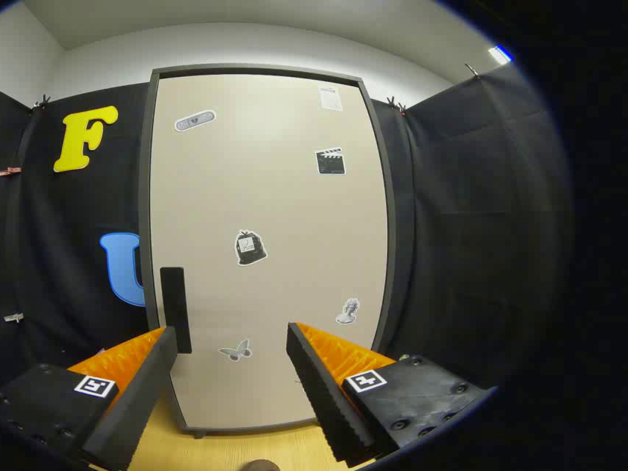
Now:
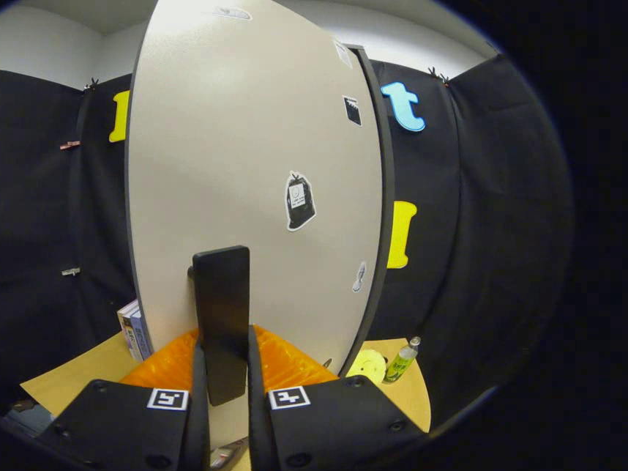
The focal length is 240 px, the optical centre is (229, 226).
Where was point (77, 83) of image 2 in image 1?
[27, 99]
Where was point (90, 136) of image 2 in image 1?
[32, 163]
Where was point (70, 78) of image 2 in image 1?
[22, 92]
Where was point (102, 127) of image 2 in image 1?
[46, 153]
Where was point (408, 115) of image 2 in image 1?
hidden
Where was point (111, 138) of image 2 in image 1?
[56, 167]
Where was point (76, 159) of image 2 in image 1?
[15, 188]
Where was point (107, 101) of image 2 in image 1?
[56, 123]
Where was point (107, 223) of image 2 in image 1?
[48, 264]
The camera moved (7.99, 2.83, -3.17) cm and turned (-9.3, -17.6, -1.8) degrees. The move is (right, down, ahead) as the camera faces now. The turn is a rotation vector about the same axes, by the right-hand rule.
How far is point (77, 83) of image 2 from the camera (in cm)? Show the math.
Same point in image 1: (27, 99)
Lens distortion: too large to triangulate
Depth by eye ~ 86.2 cm
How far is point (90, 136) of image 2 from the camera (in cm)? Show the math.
Same point in image 1: (32, 163)
Lens distortion: too large to triangulate
Depth by eye ~ 90.4 cm
